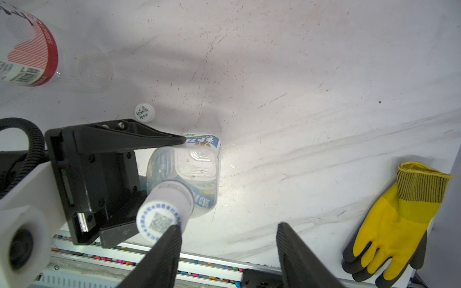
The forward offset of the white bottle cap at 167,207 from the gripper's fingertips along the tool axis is 0.008m.
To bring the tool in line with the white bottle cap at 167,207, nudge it left.
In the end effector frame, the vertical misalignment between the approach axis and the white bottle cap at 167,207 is 0.010m up.
